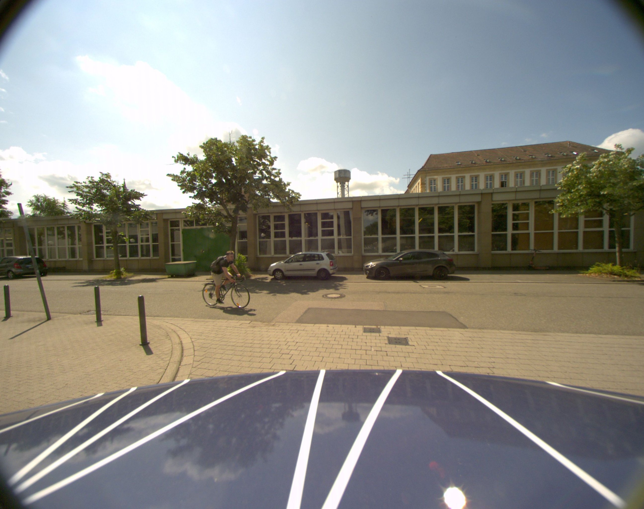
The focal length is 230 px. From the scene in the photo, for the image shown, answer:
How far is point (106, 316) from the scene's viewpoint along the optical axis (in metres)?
6.57

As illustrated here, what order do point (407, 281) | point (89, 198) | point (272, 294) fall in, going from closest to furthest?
point (272, 294)
point (407, 281)
point (89, 198)

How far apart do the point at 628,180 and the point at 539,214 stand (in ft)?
14.7

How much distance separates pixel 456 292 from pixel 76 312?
13.3 metres

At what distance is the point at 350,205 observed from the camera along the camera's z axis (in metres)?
14.8

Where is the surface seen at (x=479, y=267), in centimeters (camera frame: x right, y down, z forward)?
(956, 66, 1384)

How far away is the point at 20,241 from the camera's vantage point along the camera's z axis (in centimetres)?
540

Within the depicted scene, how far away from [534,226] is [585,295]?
6.55m

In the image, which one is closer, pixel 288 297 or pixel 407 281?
pixel 288 297

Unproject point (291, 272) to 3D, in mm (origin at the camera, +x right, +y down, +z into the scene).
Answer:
(-1705, 816, 11957)

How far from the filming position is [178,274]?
14.4m

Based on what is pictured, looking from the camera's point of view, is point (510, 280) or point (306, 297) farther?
point (510, 280)

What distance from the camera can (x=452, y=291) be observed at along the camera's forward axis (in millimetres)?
9493

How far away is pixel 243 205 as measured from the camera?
12510 millimetres

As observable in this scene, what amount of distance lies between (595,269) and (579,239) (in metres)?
1.85

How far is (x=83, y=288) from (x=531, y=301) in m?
19.8

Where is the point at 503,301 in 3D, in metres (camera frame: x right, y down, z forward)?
(5.95, 1.47, 7.49)

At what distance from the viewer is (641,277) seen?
1160 cm

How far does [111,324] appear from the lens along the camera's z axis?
569 centimetres

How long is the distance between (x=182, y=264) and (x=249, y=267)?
13.8 ft

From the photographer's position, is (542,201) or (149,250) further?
(149,250)

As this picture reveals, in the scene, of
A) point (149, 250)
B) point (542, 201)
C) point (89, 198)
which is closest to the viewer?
point (542, 201)

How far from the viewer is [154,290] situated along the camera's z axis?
10.6m
